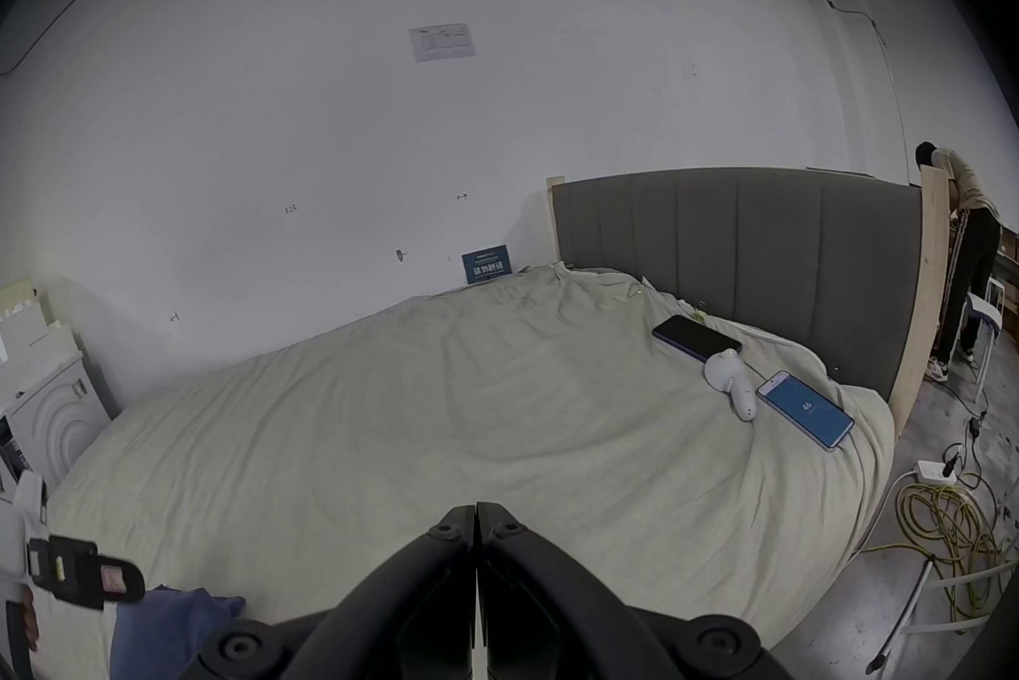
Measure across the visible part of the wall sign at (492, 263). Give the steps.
Physical size ≈ 17.9 cm
Edges: (465, 270), (509, 259)
Size in the image = √((509 − 465)² + (270 − 259)²) = 45 px
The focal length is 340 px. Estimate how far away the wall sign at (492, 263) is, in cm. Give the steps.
Depth = focal length × physical size / size in the image = 340 × 17.9 / 45 = 135.2 cm
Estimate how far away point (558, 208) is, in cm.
109.5
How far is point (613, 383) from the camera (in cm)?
48.8
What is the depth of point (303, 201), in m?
0.995
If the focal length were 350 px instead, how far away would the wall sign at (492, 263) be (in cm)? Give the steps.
Depth = focal length × physical size / size in the image = 350 × 17.9 / 45 = 139.2 cm
